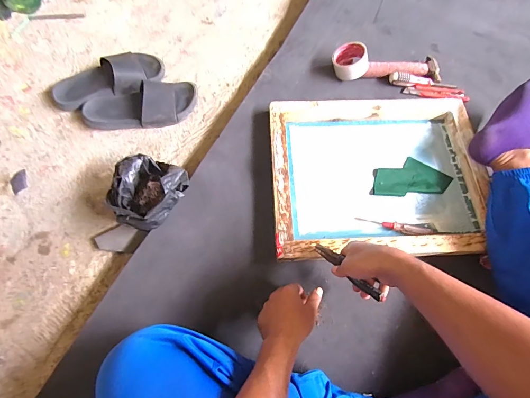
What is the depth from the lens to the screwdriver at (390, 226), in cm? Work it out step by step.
Opposite edges: (357, 220), (433, 228)
True span across the view ~ 16.3 cm
Apparent span = sqrt((433 - 357)**2 + (228 - 220)**2) = 76 px
Focal length ~ 310 px
Distance = focal length * true span / apparent span = 310 * 16.3 / 76 = 66.5 cm
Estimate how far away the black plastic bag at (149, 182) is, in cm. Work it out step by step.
Opposite edges: (114, 165), (186, 189)
True span across the view ~ 16.2 cm
Apparent span = sqrt((186 - 114)**2 + (189 - 165)**2) = 76 px
Distance = focal length * true span / apparent span = 310 * 16.2 / 76 = 66.1 cm
